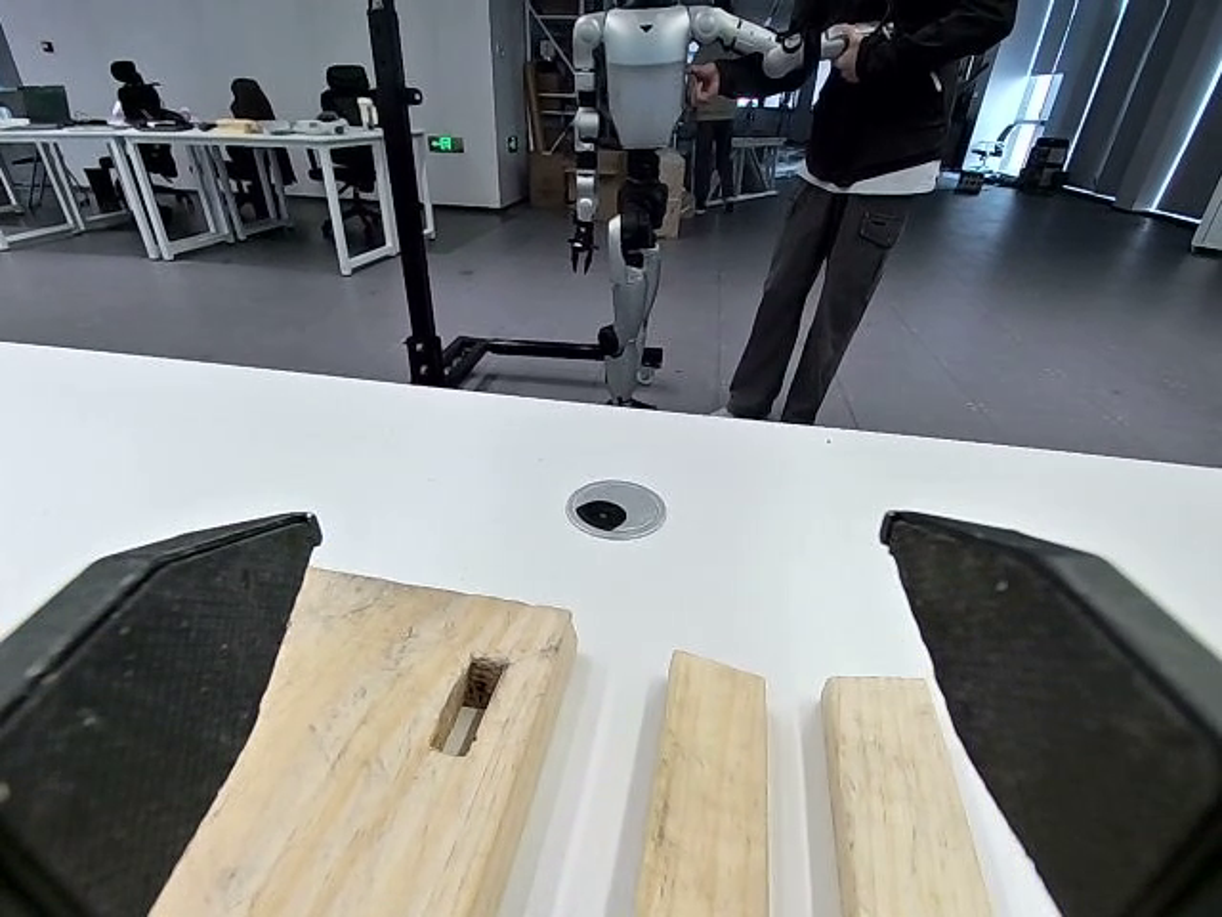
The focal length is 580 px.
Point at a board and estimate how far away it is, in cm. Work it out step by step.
Pixel: (905, 851)
Opposite edges: (833, 805), (957, 792)
Size in pixels = √((957 - 833)² + (805 - 792)²) = 125 px
Actual size ≈ 3.8 cm
Distance = focal length · actual size / size in pixels = 580 · 3.8 / 125 = 17.6 cm
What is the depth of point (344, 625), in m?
0.22
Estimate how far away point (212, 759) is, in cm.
6.9
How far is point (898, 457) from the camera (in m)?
0.39
